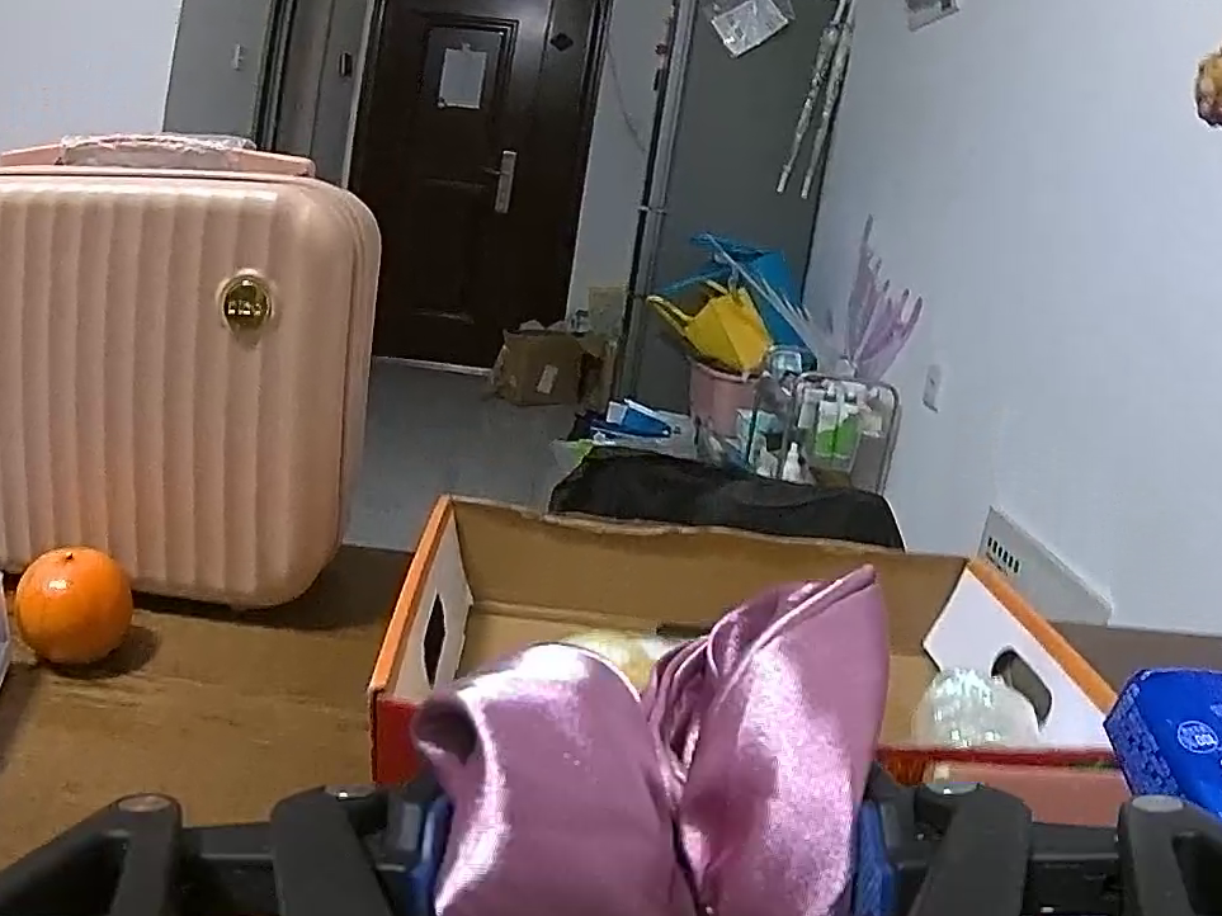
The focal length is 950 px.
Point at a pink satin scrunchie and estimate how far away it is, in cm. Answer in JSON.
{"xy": [663, 841], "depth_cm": 11.3}
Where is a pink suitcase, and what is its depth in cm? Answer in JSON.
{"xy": [121, 338], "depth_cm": 42.2}
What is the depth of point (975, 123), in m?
1.78
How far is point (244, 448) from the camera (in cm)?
45.1
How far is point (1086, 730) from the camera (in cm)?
41.0
